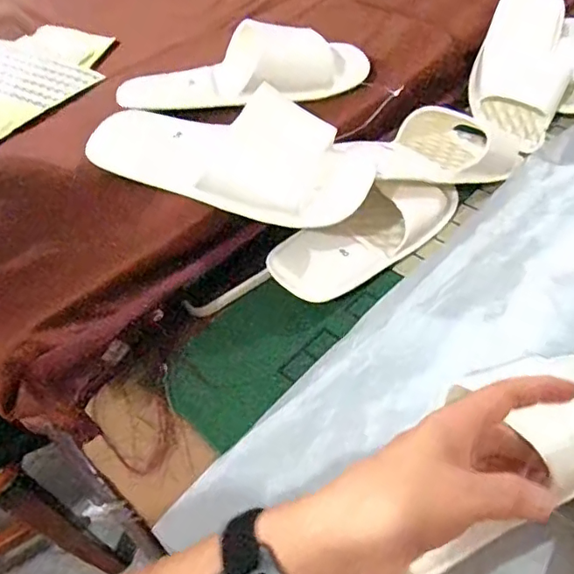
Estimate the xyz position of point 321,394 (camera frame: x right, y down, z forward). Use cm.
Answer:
(2.7, 8.3, 43.4)

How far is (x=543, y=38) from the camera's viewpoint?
0.680 metres

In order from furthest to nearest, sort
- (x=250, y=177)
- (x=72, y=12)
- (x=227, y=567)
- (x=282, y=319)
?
(x=72, y=12), (x=282, y=319), (x=250, y=177), (x=227, y=567)

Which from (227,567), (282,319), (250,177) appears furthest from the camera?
(282,319)

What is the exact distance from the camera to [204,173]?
1.470 feet

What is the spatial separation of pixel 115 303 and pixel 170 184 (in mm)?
108

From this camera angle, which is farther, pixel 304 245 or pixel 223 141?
pixel 304 245

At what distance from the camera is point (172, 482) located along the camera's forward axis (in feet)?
1.328

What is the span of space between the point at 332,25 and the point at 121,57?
0.257 metres

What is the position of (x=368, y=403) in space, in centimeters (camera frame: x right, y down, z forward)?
(6.4, 9.1, 43.5)

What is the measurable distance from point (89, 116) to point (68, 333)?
0.967ft

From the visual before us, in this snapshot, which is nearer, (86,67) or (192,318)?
(192,318)

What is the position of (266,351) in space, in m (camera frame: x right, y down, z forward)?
(-0.018, 0.055, 0.478)

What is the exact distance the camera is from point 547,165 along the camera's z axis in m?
0.595

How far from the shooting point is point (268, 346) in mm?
480

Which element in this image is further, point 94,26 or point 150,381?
point 94,26

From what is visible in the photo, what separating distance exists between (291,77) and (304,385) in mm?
290

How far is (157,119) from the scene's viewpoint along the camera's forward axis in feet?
1.615

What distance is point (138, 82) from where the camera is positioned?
1.838ft

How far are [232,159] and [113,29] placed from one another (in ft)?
1.126

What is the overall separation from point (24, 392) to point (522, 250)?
1.450 ft

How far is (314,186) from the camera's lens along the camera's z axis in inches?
17.92

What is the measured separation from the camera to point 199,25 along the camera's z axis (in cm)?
72.7
